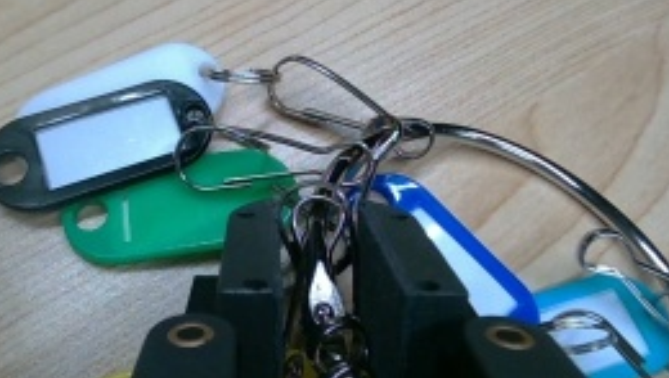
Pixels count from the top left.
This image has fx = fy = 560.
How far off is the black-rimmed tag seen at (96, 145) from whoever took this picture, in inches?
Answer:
4.3 in
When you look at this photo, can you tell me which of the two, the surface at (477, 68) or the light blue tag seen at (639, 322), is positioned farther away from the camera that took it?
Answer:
the surface at (477, 68)
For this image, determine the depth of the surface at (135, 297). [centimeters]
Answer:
10.3 cm
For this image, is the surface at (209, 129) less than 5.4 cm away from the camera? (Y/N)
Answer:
N
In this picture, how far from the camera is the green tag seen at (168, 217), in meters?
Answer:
0.109 m
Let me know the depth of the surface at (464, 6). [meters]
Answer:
0.157 m
